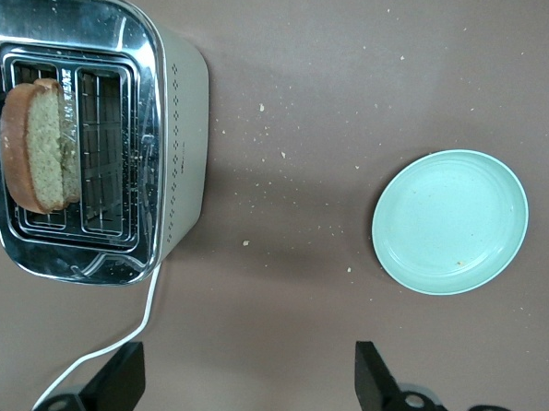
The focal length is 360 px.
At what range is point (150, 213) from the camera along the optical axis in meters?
0.311

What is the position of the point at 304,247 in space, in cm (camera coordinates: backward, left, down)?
(-50.2, -4.1, 5.9)

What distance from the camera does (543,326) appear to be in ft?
1.698

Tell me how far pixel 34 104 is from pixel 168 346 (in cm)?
41.7

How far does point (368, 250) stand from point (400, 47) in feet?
0.860

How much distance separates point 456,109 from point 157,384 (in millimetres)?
601

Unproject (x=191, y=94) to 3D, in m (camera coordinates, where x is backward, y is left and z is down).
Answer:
(-0.365, 0.084, -0.113)

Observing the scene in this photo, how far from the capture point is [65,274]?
32.5cm

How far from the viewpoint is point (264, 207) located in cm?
48.9

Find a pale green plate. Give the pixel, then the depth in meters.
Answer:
(449, 221), 0.479 meters

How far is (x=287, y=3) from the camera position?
426mm

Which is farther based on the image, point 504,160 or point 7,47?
point 504,160

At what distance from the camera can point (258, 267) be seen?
51.2 cm

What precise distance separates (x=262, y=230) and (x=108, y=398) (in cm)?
38.4

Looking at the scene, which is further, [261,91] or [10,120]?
[261,91]

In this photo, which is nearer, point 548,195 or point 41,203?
point 41,203

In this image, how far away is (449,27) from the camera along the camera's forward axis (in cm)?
42.5

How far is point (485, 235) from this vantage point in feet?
1.578

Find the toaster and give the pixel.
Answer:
(180, 146)
